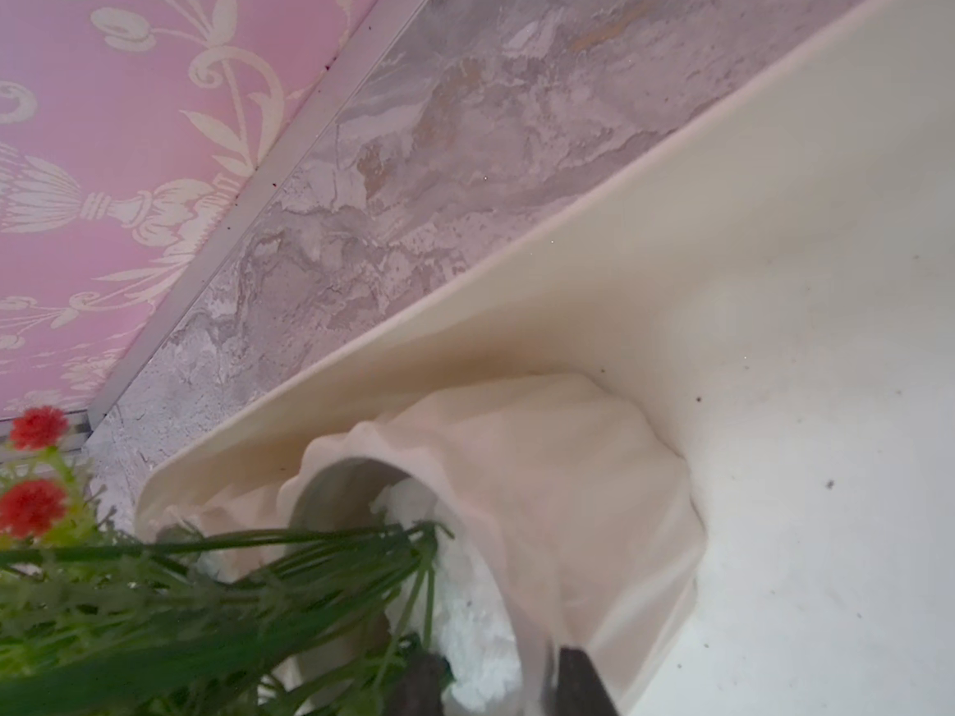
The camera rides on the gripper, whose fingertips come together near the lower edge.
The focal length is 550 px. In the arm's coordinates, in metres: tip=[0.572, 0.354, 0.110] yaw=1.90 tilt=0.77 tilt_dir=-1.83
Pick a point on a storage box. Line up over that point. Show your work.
Storage box: pixel (897, 295)
Going straight down, the gripper lands at: (506, 674)
Gap right in the image ≈ 0.049 m
Gap up in the image ≈ 0.064 m
Image right, in the arm's axes = (cos(yaw), sin(yaw)) = (cos(1.90), sin(1.90)) = (-0.323, 0.946)
Image up, in the arm's axes = (-sin(yaw), cos(yaw)) = (-0.946, -0.323)
Move = gap right × image right + gap up × image up = 0.049 × (-0.323, 0.946) + 0.064 × (-0.946, -0.323) = (-0.076, 0.026) m
New position = tip + move = (0.572, 0.354) + (-0.076, 0.026) = (0.496, 0.380) m
Length of the move = √((-0.076)² + 0.026²) = 0.080 m
Lined up already (within 0.02 m)? 0.080 ≥ 0.02, so no
